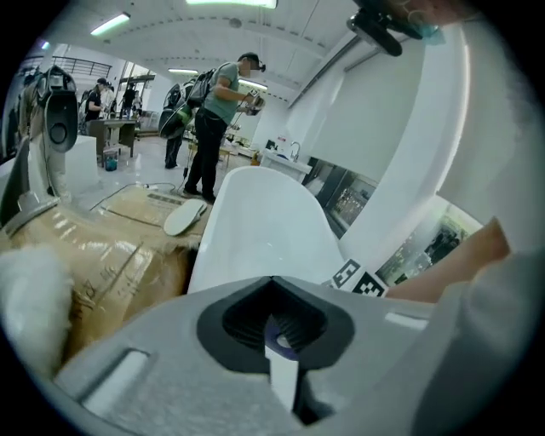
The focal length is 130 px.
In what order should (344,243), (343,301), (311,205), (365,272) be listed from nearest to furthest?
1. (343,301)
2. (365,272)
3. (344,243)
4. (311,205)

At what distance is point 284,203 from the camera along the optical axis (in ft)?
3.398

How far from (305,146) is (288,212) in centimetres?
134.5

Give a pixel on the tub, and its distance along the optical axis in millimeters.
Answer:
(265,231), 1050 millimeters

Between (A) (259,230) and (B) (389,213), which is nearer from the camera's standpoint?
(B) (389,213)

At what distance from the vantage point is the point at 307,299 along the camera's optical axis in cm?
6.9

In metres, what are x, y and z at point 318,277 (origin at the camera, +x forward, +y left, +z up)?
(0.641, -0.251, -0.331)

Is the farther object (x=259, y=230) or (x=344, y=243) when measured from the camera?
(x=259, y=230)

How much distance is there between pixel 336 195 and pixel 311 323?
1.542m

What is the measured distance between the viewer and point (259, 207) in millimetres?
1026

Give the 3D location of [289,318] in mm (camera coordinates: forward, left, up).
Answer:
(80, -12, -76)

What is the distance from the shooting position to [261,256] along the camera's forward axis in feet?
3.146

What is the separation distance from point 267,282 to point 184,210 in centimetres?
58.9

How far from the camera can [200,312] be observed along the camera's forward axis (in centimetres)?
5.3

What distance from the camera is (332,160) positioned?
3.991ft

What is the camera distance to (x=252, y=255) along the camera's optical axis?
37.23 inches

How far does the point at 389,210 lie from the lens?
468 mm

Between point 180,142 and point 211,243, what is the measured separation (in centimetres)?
238.4
